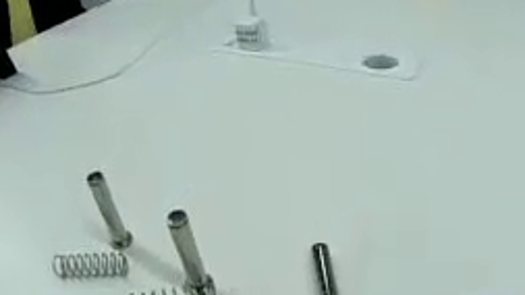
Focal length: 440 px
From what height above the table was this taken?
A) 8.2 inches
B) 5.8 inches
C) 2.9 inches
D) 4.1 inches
A) 8.2 inches

